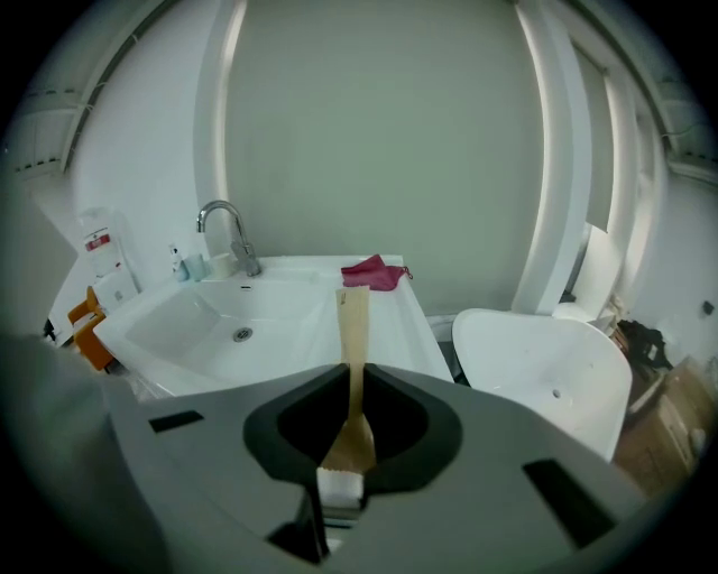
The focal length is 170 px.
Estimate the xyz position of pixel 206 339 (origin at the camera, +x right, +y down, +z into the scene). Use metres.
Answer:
(-0.509, 0.186, 0.433)

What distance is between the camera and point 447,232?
683 millimetres

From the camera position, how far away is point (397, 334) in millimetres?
301

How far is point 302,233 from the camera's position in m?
0.695

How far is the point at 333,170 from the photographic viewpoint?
1.921 ft

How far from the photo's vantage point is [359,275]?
51.6cm

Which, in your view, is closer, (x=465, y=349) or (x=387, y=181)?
(x=465, y=349)

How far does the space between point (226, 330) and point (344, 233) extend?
0.581m

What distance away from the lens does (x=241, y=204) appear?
2.082 ft

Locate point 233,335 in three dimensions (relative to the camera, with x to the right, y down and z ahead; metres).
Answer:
(-0.410, 0.171, 0.461)

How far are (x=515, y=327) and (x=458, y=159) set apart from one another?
29.13 inches

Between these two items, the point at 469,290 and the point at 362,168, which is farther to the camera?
the point at 469,290

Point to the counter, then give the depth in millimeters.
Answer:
[393,320], 342 millimeters

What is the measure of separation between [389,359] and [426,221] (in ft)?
2.000

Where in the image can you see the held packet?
[356, 326]

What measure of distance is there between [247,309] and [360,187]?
615 mm

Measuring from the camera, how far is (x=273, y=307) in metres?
0.513

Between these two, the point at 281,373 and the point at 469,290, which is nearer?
the point at 281,373

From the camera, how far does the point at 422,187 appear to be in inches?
23.86
